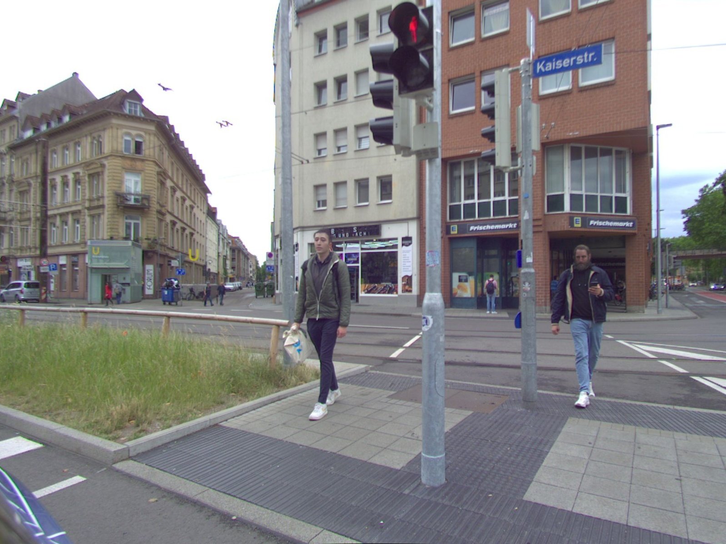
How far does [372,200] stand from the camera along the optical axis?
24186 mm

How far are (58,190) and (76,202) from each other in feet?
10.6

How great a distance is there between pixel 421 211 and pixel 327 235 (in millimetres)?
18766

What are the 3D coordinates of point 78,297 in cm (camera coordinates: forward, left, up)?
(4127, 2529, -217)

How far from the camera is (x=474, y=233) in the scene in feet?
70.7

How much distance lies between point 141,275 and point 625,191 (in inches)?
1451

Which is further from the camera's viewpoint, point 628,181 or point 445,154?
point 628,181

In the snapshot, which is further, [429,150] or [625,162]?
[625,162]

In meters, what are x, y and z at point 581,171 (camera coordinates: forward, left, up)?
(19.62, -9.67, 4.32)

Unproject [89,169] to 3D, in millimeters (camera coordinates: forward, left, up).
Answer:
(40318, 23749, 8691)

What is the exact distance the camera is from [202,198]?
230ft

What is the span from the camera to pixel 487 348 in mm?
9587

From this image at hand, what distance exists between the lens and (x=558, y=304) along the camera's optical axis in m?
5.40

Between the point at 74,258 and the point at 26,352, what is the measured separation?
41.0 metres

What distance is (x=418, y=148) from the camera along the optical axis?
3.28 meters

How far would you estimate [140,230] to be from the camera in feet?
131

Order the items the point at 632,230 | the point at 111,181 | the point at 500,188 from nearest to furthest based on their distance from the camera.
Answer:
the point at 632,230, the point at 500,188, the point at 111,181

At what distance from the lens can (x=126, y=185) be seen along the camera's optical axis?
39919 millimetres

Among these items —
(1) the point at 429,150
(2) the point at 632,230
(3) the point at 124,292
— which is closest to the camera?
(1) the point at 429,150

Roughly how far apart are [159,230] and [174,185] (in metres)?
8.40

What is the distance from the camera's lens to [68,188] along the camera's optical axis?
1687 inches

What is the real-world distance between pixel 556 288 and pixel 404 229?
59.3ft

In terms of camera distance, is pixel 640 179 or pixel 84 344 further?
pixel 640 179
